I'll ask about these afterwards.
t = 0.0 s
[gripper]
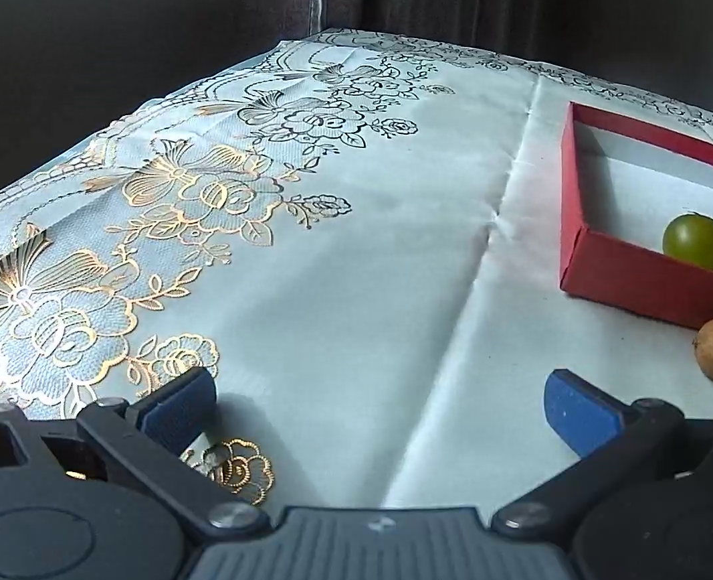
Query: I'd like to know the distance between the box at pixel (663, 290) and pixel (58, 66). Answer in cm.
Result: 73.6
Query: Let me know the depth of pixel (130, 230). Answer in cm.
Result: 22.3
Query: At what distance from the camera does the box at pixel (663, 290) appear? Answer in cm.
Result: 18.3
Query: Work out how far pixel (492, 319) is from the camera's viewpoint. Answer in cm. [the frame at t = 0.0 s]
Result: 19.4
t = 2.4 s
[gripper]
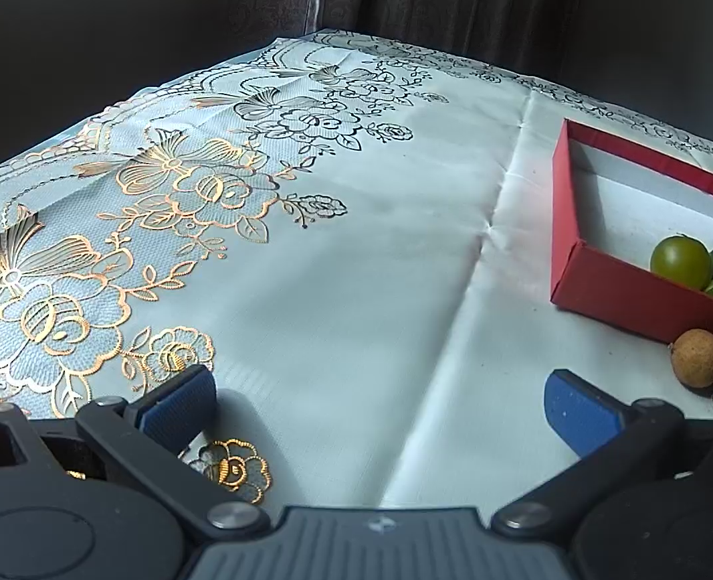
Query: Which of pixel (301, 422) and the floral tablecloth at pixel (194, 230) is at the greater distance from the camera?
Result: floral tablecloth at pixel (194, 230)
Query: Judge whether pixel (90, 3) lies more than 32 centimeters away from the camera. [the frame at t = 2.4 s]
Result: yep
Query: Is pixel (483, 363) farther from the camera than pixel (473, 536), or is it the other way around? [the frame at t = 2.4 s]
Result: pixel (483, 363)
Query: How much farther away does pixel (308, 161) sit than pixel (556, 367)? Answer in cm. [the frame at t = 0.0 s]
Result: 11.3
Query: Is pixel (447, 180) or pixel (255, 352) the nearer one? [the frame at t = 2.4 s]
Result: pixel (255, 352)
